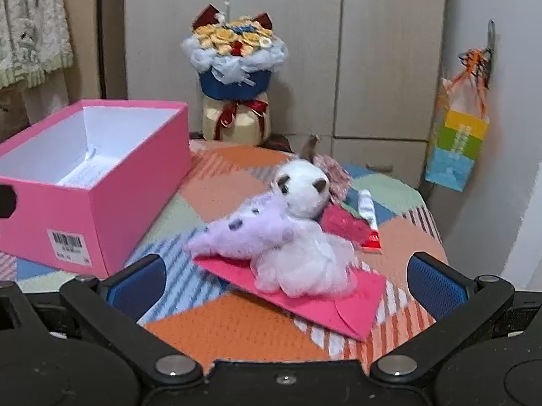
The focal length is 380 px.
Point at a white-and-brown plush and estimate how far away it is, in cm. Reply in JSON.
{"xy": [301, 184], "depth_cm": 45.2}
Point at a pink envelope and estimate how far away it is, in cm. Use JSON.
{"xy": [331, 305], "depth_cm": 33.1}
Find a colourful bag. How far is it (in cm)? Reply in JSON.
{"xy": [457, 144], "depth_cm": 82.0}
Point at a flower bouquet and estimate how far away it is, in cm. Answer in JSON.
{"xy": [235, 64], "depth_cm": 89.0}
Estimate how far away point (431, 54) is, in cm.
115.1
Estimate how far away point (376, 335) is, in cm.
31.6
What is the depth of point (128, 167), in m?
0.383
